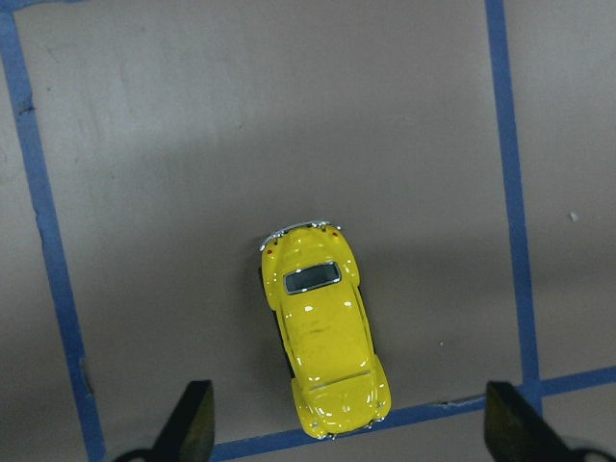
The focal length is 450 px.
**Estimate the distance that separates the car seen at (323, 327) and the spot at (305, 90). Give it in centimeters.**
roughly 11.3cm

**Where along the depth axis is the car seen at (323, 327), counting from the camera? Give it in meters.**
I'd estimate 0.201m.

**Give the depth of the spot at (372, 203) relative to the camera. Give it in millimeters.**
225mm, roughly.

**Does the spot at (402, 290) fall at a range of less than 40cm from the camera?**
Yes

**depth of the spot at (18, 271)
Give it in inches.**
Maybe 8.5in.

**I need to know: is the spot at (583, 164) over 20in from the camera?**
No

